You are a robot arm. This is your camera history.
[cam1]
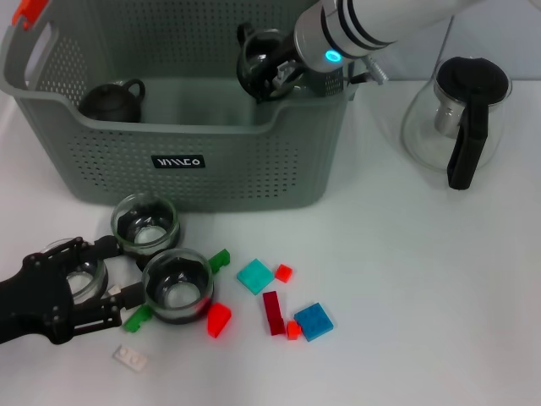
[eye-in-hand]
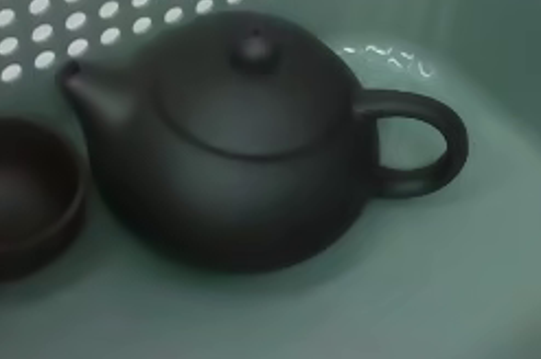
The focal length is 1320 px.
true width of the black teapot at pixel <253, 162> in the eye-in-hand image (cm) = 9
